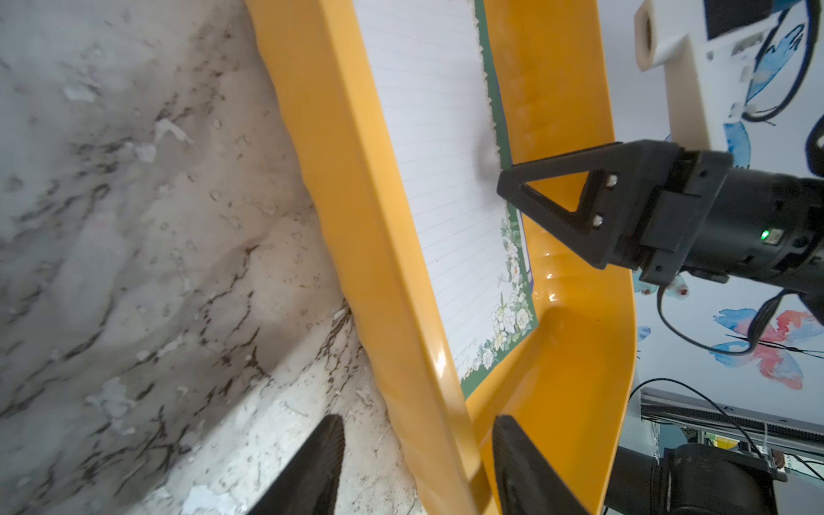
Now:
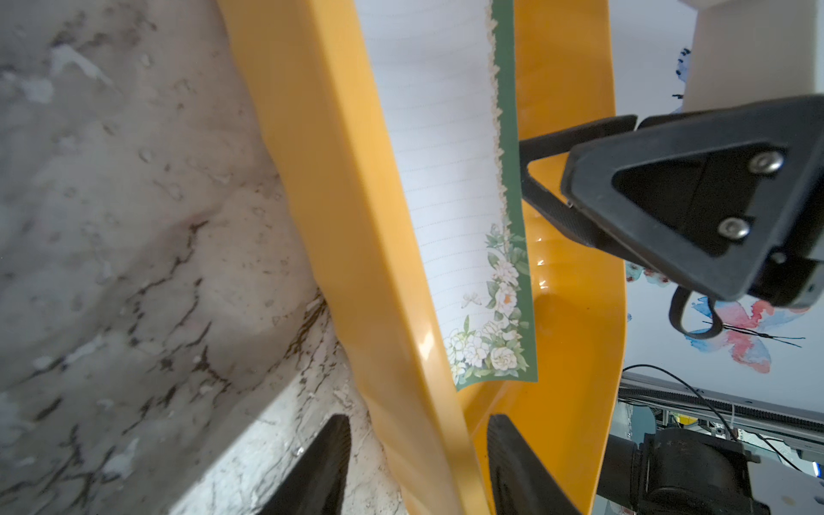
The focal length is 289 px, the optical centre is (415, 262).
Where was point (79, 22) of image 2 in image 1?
[174, 101]
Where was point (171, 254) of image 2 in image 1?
[231, 272]
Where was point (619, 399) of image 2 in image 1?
[642, 415]
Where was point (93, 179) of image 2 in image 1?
[180, 215]
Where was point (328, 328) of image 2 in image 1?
[352, 334]
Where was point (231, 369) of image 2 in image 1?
[274, 367]
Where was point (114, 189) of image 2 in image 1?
[193, 223]
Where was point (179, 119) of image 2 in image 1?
[239, 166]
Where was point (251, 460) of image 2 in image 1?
[288, 446]
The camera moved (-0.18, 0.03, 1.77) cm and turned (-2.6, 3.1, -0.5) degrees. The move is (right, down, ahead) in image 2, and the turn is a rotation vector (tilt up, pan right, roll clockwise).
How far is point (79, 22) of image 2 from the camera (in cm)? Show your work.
Match in image 1: (174, 101)
Lens distortion: small, but non-square pixels can throw off triangulation
Depth ≈ 7.0 cm
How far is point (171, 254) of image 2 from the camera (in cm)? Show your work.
Match in image 1: (231, 272)
Lens distortion: small
With the camera's turn undone = (231, 272) rotated by (2.6, -3.1, 0.5) degrees = (208, 257)
Shift in x = 208 − 171 = 37 px
Pixels from centre = 208 − 415 = -207 px
Depth = (focal length × move right − pixels from centre × move ahead) / shift = (289 × (-0.18) − (-207) × 1.77) / 37 = (-52.02 − (-366.39)) / 37 = 314.37 / 37 = 8.5 cm
